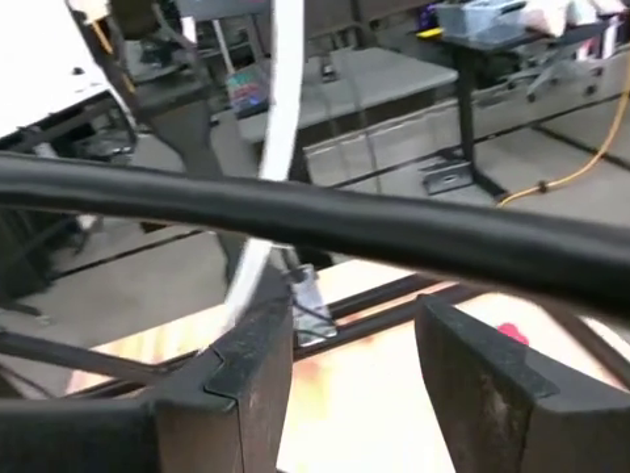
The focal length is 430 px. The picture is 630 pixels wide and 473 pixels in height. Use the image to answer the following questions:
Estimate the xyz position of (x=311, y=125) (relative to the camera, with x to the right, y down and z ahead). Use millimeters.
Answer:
(-6, -220, 840)

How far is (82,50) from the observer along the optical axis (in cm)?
265.3

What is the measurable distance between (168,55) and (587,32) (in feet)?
6.775

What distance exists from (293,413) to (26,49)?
2766 mm

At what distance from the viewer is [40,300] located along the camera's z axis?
8.160 ft

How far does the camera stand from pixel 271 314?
0.295 feet

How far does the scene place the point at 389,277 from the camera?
0.701 m

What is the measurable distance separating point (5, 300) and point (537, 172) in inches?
120.47

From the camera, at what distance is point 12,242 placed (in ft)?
7.870

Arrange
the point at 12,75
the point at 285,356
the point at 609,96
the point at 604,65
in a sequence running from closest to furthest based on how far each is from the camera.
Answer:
the point at 285,356
the point at 12,75
the point at 609,96
the point at 604,65

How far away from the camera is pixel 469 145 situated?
2.409 meters

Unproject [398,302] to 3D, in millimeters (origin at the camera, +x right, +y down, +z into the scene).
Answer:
(128, 102, 650)

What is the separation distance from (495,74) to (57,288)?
3562 millimetres

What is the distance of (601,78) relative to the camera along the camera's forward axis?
316.8 centimetres

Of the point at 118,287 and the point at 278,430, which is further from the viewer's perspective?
the point at 118,287

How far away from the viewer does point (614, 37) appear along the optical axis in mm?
3318

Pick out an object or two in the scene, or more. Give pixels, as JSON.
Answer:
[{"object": "white cord", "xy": [247, 270]}]

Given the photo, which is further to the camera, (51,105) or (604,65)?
(604,65)
